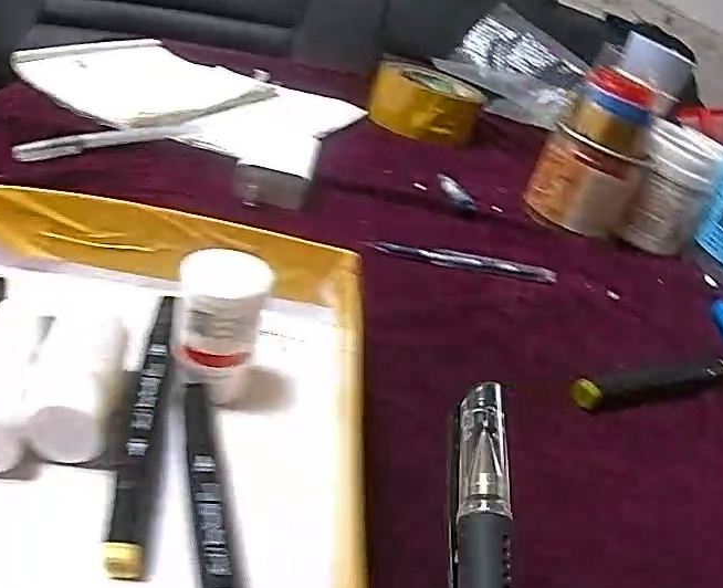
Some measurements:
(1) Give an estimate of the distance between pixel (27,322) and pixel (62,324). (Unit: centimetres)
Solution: 1.8
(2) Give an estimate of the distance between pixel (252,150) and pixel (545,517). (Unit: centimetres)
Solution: 29.8
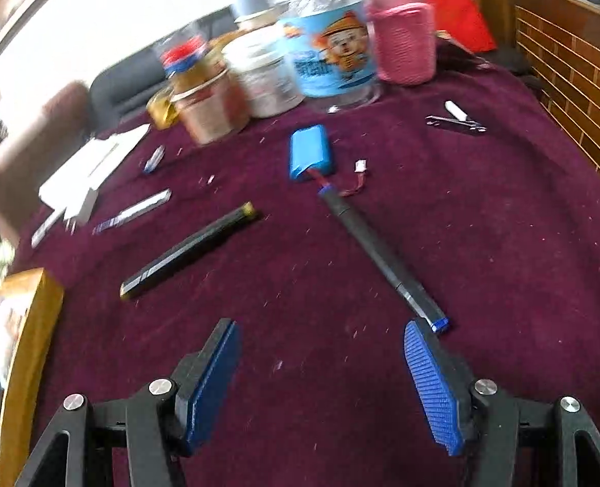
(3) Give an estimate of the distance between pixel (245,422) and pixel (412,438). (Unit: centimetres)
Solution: 9.7
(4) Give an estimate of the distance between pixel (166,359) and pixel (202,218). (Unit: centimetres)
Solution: 14.0
